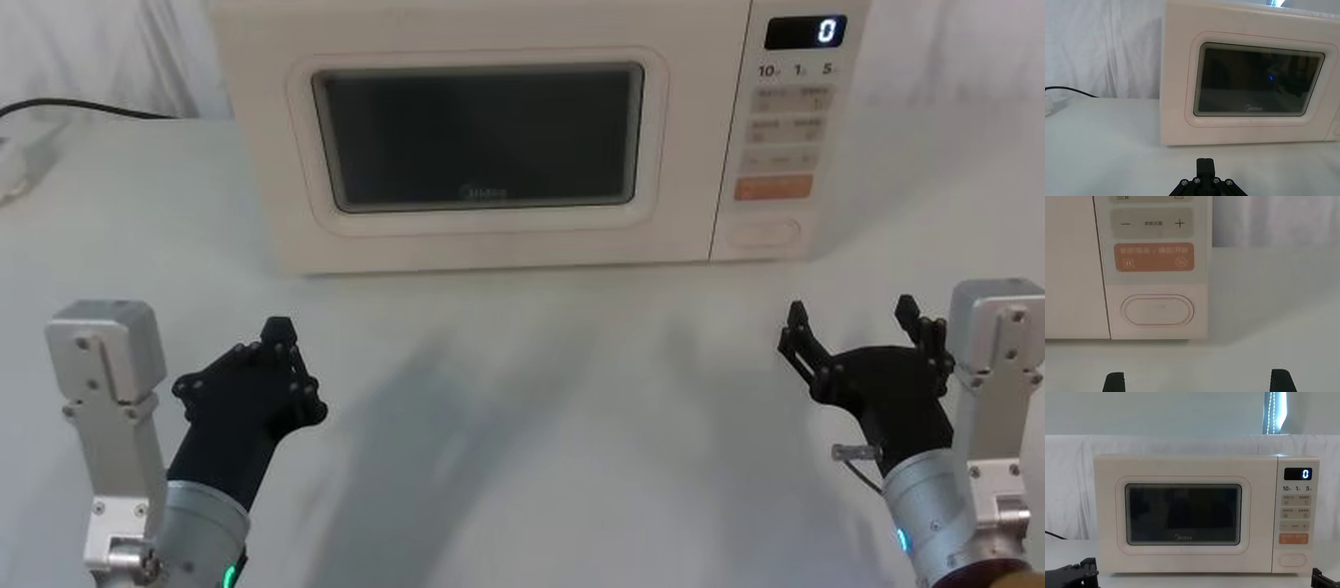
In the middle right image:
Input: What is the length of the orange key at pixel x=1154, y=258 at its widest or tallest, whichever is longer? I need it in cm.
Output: That's around 5.9 centimetres.
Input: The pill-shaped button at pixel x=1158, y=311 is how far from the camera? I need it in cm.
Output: Its depth is about 29.5 centimetres.
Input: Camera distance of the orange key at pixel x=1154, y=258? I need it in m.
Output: Its depth is about 0.275 metres.
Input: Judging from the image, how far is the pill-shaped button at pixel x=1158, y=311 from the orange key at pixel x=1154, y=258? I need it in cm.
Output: Close to 4.7 centimetres.
